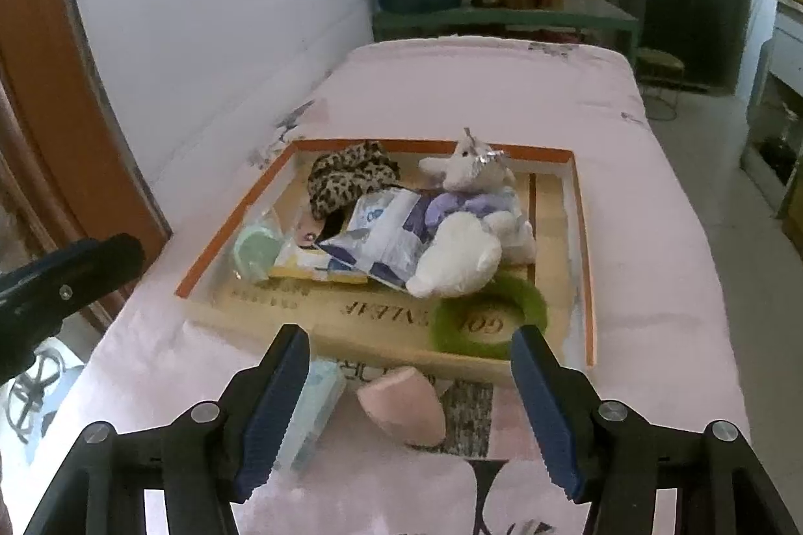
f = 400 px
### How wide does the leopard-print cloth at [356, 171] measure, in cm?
7.6

